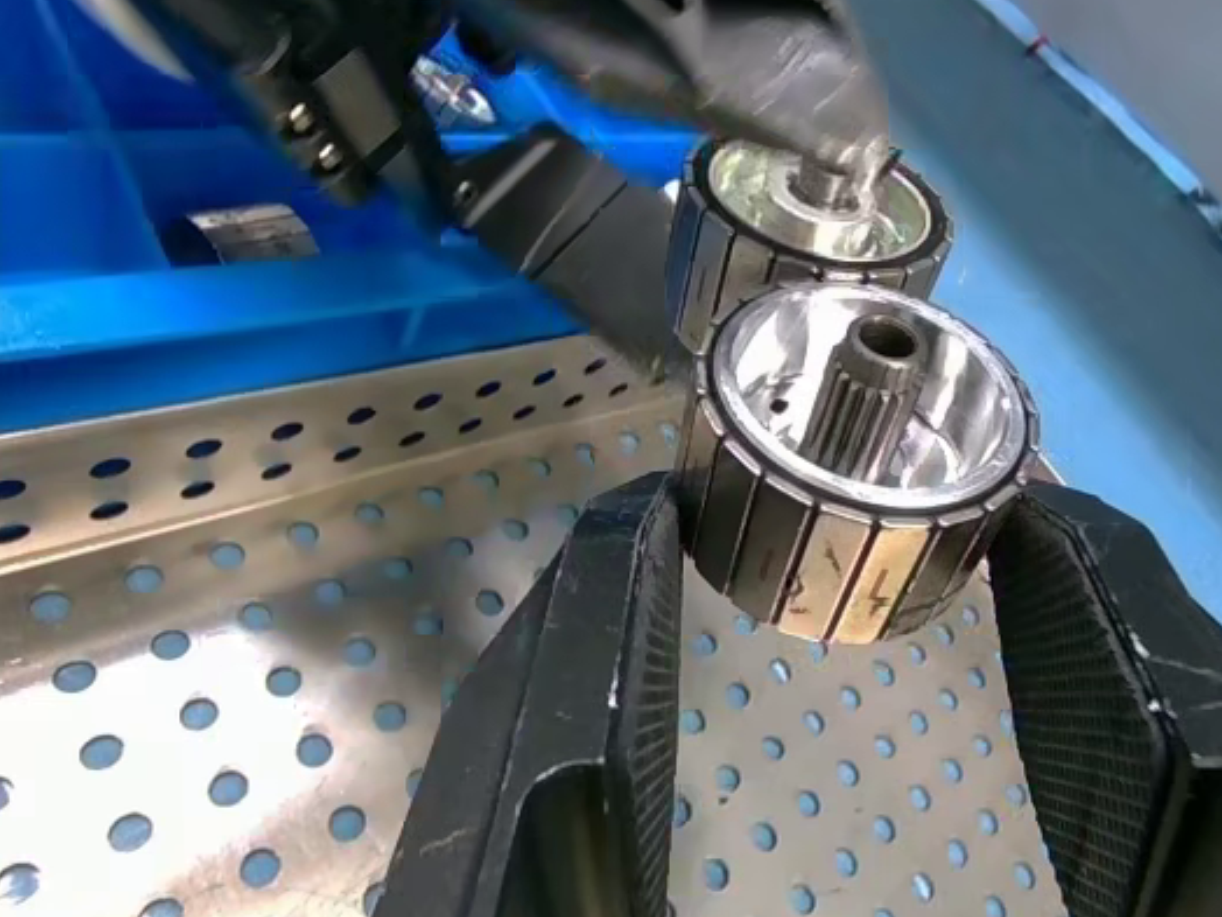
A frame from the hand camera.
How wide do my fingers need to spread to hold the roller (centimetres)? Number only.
3.2
